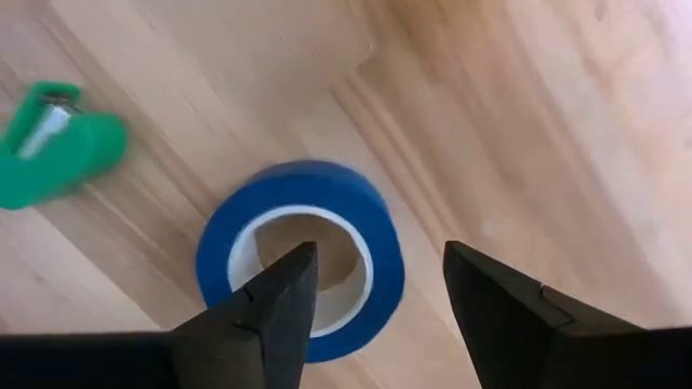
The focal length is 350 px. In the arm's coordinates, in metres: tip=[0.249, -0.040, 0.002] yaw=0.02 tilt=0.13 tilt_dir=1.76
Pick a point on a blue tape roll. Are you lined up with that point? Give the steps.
Blue tape roll: pixel (381, 259)
Where the gripper would land: (387, 253)
Gap right in the image: about -0.002 m
Gap up in the image: about 0.000 m
Image right, in the arm's axes = (cos(yaw), sin(yaw)) = (cos(0.02), sin(0.02)) = (1.000, 0.020)
Image up, in the arm's axes = (-sin(yaw), cos(yaw)) = (-0.020, 1.000)
Move = gap right * image right + gap up * image up = -0.002 * (1.000, 0.020) + 0.000 * (-0.020, 1.000) = (-0.002, 0.000) m
Goal = tip + move = (0.249, -0.040) + (-0.002, 0.000) = (0.247, -0.040) m
Distance to move = sqrt((-0.002)^2 + 0.000^2) = 0.002 m
Lined up (within 0.02 m)? 0.002 < 0.02, so yes
